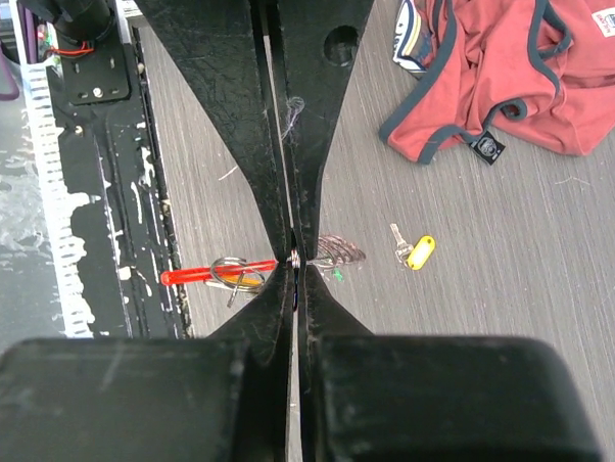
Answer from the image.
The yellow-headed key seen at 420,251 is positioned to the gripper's right.
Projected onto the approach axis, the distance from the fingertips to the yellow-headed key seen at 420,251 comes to 21.6 centimetres.
